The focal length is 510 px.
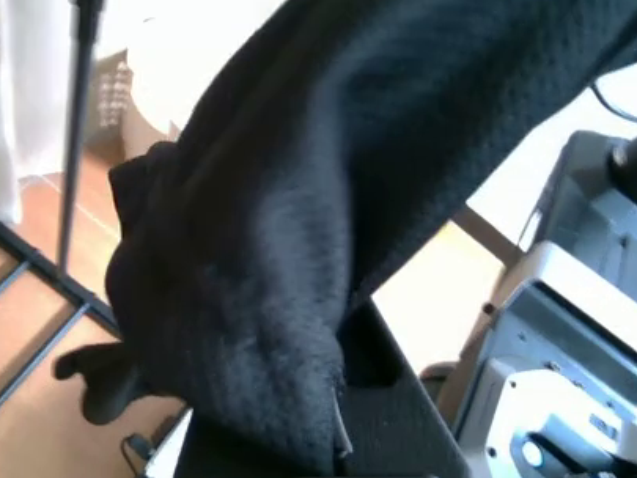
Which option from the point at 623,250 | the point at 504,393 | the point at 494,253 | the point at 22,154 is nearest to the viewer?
the point at 504,393

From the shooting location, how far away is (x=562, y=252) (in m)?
0.515

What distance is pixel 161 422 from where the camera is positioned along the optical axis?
106.6 cm

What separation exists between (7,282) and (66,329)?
6.71 inches

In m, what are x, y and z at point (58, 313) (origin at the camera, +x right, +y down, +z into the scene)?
(-0.588, 0.169, 1.087)

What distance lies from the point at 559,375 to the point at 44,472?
951 mm

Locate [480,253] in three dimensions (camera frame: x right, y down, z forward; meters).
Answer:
(0.542, 0.053, 1.829)

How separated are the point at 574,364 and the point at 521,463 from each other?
4.99 inches

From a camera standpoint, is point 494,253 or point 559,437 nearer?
point 559,437

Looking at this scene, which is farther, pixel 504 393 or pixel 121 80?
pixel 121 80

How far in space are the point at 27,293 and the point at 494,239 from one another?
145.1cm

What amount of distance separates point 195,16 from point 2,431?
3.464 feet

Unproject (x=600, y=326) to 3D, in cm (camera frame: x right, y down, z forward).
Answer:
(24.9, 7.9, 49.0)

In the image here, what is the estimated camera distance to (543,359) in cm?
47.9

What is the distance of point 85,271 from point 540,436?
103.2 centimetres

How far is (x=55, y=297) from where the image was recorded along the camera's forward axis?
1099 millimetres

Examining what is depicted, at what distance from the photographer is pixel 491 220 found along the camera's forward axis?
5.889ft

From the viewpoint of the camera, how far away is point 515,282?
50.5 cm

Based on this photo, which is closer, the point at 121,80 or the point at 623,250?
the point at 623,250

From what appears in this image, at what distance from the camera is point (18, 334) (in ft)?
3.375

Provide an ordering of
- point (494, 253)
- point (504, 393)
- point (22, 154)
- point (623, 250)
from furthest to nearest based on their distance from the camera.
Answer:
point (494, 253)
point (22, 154)
point (623, 250)
point (504, 393)

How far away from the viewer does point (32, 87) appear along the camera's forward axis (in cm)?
87.6

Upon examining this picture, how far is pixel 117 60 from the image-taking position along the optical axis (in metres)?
1.133
